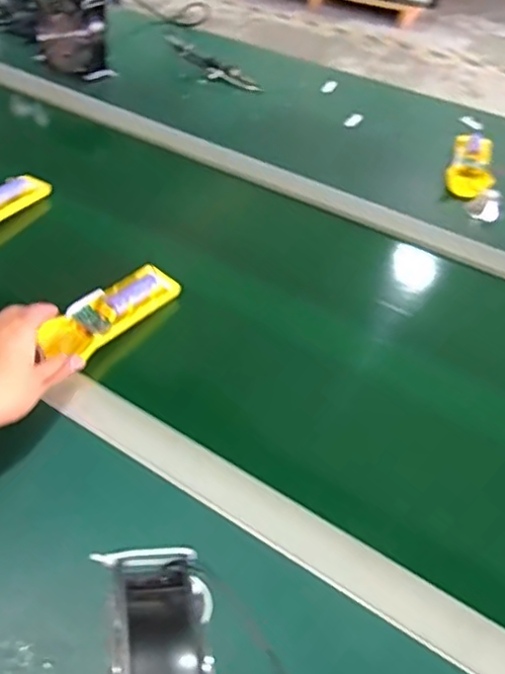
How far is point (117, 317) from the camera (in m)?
0.61
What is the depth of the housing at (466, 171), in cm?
87.8
